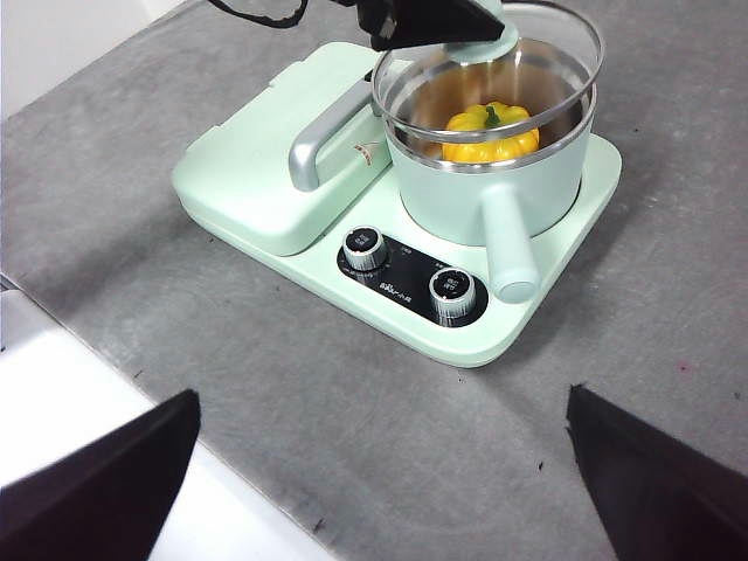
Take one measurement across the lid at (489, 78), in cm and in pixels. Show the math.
Real span ≈ 15.7 cm
Endpoints: (388, 120), (598, 33)
Span in pixels = √((598 - 388)² + (120 - 33)²) = 227 px
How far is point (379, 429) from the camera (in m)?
0.403
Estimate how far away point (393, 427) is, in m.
0.401
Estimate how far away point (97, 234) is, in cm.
59.4
